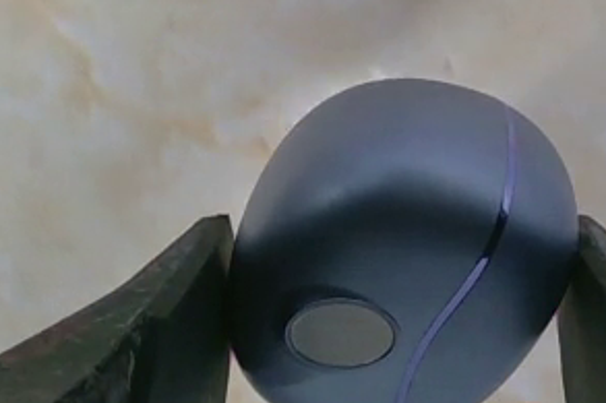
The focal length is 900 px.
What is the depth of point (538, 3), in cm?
23.3
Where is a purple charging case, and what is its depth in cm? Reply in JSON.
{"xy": [420, 195], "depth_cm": 11.6}
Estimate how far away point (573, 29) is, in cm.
23.7
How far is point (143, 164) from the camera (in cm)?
23.2
